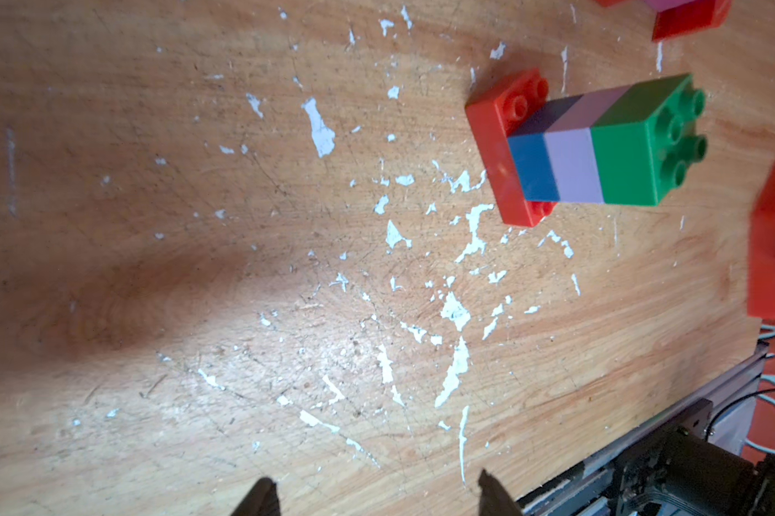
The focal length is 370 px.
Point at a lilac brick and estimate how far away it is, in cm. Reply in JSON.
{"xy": [567, 138], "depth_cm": 14.8}
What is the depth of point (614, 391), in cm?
31.6
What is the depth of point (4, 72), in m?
0.10
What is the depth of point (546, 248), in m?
0.23
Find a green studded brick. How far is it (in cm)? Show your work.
Position in the image: (648, 145)
Edge pixels: (641, 82), (663, 197)
Apparent span = √((663 − 641)² + (197 − 82)²) = 117 px
Actual span ≈ 4.1 cm
Depth = focal length × actual span / apparent span = 370 × 4.1 / 117 = 13.0 cm
